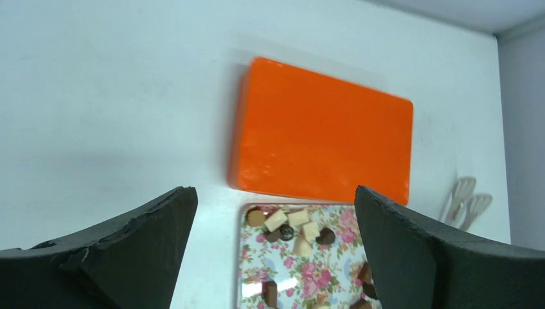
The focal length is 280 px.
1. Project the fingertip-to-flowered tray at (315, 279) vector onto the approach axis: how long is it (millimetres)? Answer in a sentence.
Only counting the approach direction, the flowered tray is forward of the fingertip plane by 66mm.
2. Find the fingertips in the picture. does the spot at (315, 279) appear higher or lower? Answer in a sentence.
The spot at (315, 279) is lower in the picture.
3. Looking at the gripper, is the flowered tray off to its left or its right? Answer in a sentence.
The flowered tray lies to the gripper's right.
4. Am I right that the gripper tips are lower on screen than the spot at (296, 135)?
Yes.
